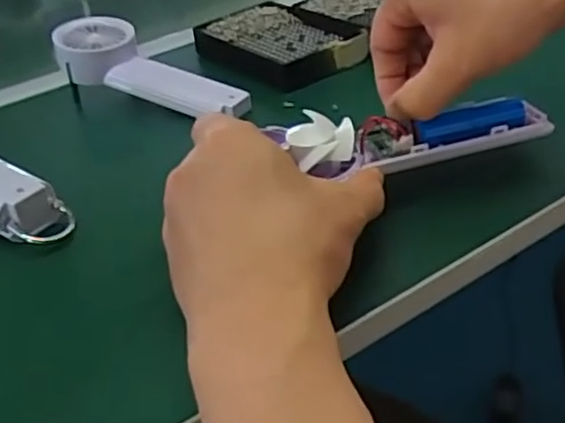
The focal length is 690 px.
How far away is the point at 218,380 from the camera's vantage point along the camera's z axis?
24.8 centimetres

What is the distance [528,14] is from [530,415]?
0.975 meters

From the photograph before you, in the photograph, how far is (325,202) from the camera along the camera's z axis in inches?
12.06

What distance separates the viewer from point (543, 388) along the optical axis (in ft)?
3.813

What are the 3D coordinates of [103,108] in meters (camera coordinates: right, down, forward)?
(-0.141, -0.081, 0.548)

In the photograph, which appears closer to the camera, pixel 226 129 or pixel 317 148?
pixel 226 129

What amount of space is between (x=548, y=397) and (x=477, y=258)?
921mm

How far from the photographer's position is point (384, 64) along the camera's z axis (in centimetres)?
40.6

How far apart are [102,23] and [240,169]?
1.102ft

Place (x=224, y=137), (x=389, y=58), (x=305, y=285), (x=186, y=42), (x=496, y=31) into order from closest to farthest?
(x=305, y=285)
(x=224, y=137)
(x=496, y=31)
(x=389, y=58)
(x=186, y=42)

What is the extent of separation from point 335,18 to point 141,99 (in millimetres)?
197

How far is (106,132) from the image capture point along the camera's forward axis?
1.766 ft

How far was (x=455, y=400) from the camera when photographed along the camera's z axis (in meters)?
1.159

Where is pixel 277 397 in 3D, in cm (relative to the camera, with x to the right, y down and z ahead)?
(-0.2, 6.2, 23.0)

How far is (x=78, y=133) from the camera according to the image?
0.546 metres

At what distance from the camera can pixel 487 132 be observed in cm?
39.3

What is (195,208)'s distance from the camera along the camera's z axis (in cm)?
30.2

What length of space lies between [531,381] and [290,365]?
41.15 inches

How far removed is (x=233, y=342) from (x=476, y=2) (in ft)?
0.684

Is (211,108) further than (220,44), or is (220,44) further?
(220,44)

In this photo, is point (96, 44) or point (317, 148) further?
point (96, 44)

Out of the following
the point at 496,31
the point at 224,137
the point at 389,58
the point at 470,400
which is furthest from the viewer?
the point at 470,400

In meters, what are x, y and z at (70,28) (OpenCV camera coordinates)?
(-0.170, -0.147, 0.562)
